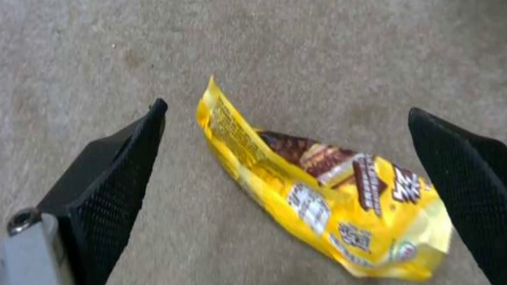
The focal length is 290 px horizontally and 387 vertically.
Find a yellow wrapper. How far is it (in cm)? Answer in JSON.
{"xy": [363, 210], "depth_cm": 22.7}
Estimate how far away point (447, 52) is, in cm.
26.0
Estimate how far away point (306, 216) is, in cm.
22.4
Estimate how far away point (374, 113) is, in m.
0.256
